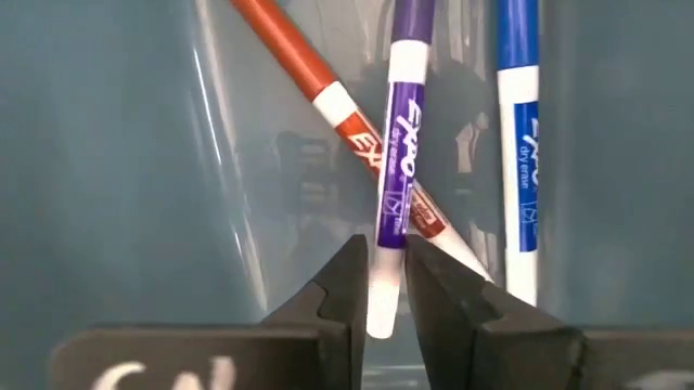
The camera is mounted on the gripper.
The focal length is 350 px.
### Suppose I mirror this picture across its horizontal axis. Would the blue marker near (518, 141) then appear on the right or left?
right

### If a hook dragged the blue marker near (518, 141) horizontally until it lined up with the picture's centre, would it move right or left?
left

